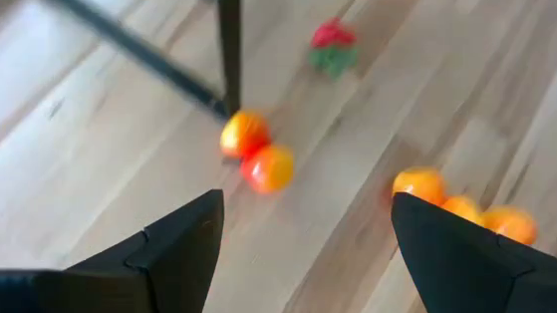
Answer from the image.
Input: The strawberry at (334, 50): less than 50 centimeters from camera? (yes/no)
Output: yes
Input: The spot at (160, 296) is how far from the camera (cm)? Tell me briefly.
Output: 6.3 centimeters, roughly.
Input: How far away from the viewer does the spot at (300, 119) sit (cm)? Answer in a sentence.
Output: That's 24.3 centimeters.
